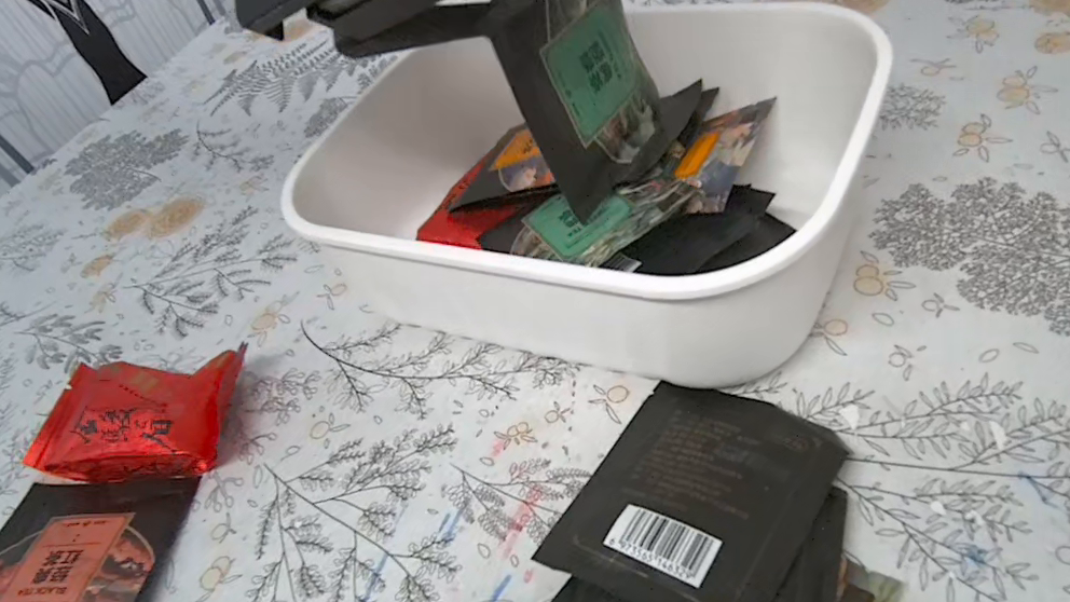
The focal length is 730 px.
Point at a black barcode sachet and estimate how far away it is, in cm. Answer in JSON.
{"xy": [655, 538], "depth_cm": 23.0}
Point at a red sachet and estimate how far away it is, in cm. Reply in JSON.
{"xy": [138, 422], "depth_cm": 31.2}
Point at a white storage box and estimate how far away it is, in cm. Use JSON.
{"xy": [705, 331], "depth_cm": 24.1}
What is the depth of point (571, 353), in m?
0.29
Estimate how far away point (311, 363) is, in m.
0.35
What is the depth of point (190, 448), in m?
0.31
